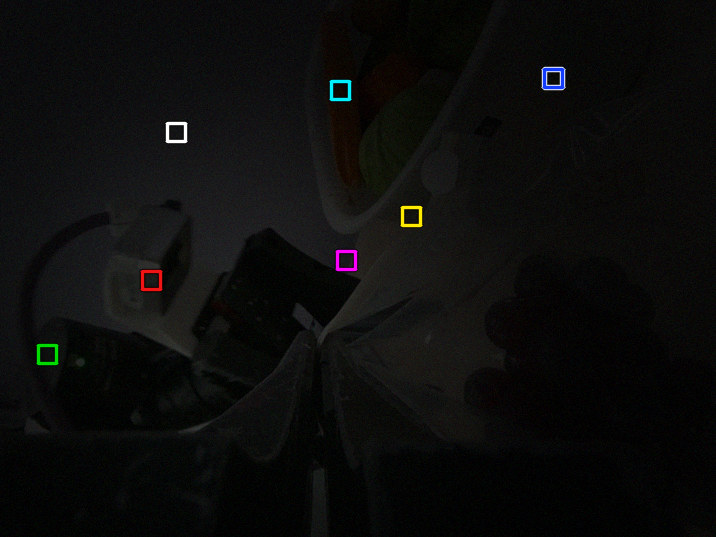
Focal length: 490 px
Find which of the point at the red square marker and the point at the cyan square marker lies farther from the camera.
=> The point at the cyan square marker
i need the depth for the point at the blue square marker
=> 0.321 m
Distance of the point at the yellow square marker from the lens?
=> 0.396 m
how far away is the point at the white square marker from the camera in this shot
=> 0.654 m
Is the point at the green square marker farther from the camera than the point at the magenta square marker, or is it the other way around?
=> The point at the magenta square marker
